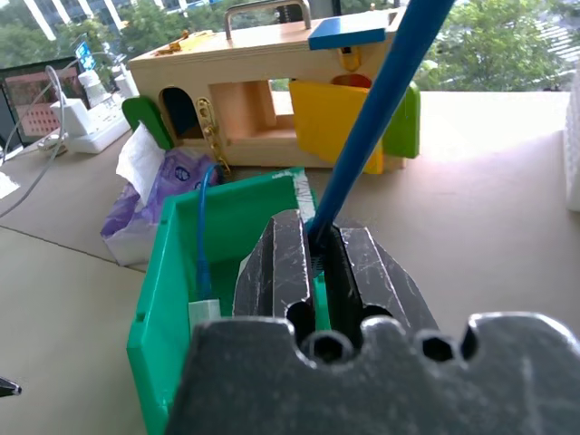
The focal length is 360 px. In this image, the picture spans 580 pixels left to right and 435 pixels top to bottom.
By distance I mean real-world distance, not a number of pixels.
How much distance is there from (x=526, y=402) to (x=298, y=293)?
3.7cm

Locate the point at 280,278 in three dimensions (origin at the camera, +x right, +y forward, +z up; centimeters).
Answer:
(-0.1, 7.0, -1.2)

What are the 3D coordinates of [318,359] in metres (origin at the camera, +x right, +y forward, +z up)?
(0.006, 0.061, -0.024)

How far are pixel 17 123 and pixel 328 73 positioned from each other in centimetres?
78.2

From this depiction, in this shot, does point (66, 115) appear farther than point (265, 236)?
Yes

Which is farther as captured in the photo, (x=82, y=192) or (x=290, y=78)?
(x=82, y=192)

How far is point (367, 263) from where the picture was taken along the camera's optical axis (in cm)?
7.6

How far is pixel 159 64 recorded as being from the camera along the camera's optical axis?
429 millimetres

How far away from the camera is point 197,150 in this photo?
484mm

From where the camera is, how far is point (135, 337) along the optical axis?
20.1 centimetres

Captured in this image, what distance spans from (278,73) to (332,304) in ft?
1.12

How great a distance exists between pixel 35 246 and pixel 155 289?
326 mm

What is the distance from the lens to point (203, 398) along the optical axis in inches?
1.89

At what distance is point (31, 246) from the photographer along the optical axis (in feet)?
1.51

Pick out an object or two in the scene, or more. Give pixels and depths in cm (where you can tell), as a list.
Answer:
- white block (202, 312): 28.0 cm
- bin (171, 308): 25.3 cm
- blue cable (381, 100)

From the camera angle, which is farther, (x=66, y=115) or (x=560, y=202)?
(x=66, y=115)

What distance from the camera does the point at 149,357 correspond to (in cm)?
20.1

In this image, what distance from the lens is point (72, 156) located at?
26.53 inches
